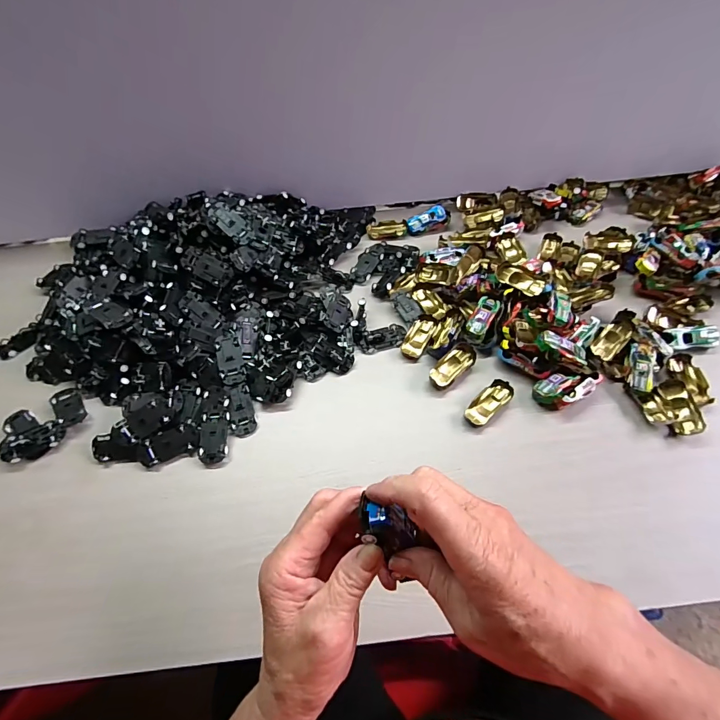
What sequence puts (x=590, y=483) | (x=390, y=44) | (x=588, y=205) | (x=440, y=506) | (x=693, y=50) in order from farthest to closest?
1. (x=390, y=44)
2. (x=693, y=50)
3. (x=588, y=205)
4. (x=590, y=483)
5. (x=440, y=506)

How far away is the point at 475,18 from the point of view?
3.484 feet

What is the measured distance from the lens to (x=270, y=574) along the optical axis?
0.228 metres

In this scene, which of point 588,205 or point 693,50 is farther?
point 693,50

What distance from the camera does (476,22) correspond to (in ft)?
3.497

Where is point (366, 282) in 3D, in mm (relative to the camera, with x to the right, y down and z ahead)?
(10, -112, 571)

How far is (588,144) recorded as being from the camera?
1.087m

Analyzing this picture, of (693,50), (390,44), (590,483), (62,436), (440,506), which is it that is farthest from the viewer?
(390,44)

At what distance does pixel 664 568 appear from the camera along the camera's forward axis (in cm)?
36.8

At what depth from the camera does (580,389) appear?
1.417ft

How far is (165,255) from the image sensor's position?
1.649ft

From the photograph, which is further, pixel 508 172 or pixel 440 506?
pixel 508 172

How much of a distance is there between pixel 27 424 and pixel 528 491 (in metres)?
0.570

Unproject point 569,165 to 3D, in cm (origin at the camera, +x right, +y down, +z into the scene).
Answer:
(60.5, -56.2, 113.6)

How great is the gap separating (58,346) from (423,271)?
47.7 centimetres

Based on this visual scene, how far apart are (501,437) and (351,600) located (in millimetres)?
275

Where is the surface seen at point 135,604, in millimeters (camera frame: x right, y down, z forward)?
(-211, 230, 370)

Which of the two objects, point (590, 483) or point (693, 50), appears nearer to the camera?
point (590, 483)

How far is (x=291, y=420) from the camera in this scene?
0.465 metres

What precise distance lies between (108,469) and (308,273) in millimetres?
342

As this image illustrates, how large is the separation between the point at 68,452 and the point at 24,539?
0.301ft

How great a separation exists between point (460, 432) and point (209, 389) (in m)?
0.296

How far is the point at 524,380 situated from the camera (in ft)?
1.544
